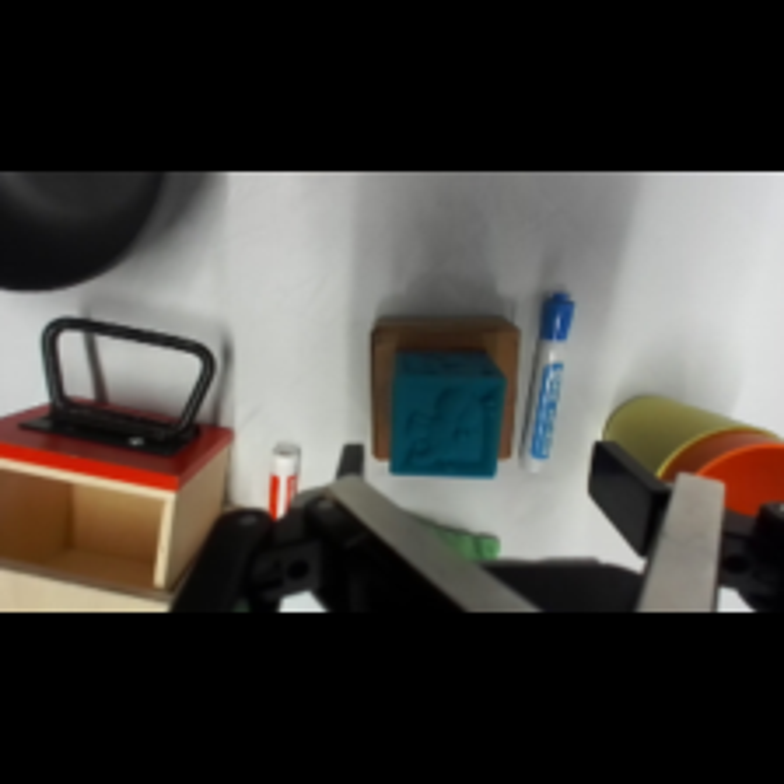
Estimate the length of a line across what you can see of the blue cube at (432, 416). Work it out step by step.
Physical size ≈ 5.3 cm
Opposite edges: (393, 416), (502, 416)
Apparent size = 502 − 393 = 109 px
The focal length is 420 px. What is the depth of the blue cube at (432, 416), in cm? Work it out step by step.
Depth = focal length × physical size ÷ apparent size = 420 × 5.3 ÷ 109 = 20.4 cm
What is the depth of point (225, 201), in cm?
25.9
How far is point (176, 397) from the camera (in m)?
0.297
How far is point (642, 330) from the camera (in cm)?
28.1
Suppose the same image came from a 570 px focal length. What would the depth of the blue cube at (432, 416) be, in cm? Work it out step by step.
Depth = focal length × physical size ÷ apparent size = 570 × 5.3 ÷ 109 = 27.7 cm
